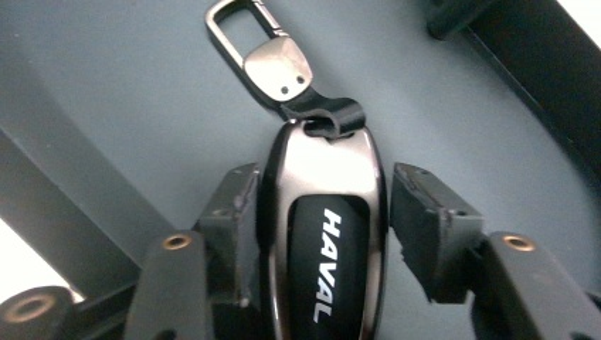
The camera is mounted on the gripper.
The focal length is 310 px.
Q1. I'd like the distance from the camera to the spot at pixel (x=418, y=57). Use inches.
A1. 4.8in from the camera.

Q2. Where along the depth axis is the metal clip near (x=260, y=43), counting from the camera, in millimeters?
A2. It's 114mm away.

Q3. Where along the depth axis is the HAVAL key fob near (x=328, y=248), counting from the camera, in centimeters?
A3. Close to 8.3cm.

